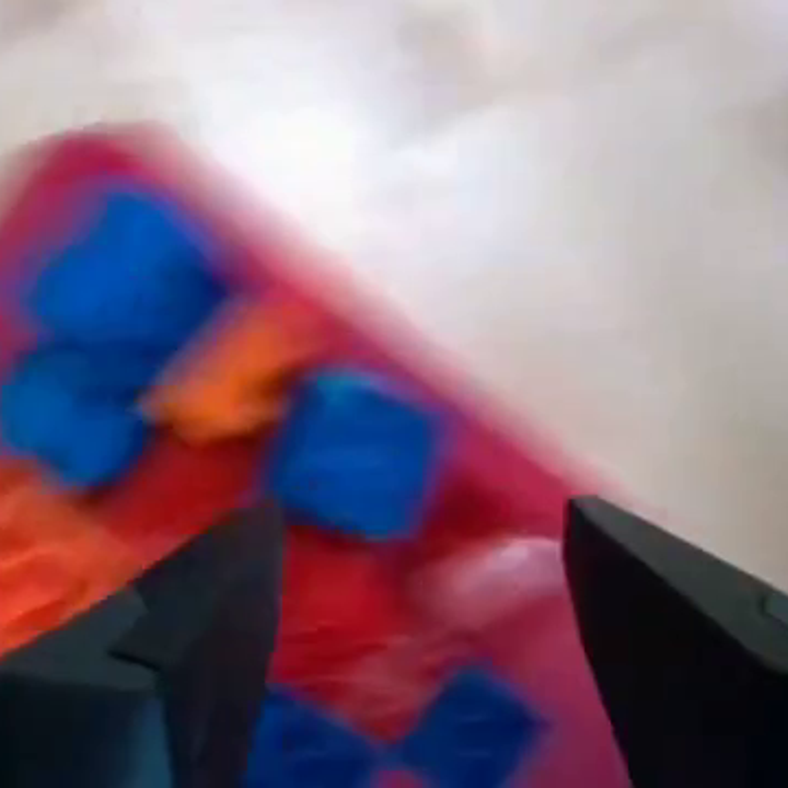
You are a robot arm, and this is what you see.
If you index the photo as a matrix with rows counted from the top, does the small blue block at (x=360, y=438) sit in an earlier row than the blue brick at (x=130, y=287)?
no
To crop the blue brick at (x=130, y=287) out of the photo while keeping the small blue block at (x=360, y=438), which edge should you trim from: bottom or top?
top
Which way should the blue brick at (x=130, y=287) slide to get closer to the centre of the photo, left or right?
right
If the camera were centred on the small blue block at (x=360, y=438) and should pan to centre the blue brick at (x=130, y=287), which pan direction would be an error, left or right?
right
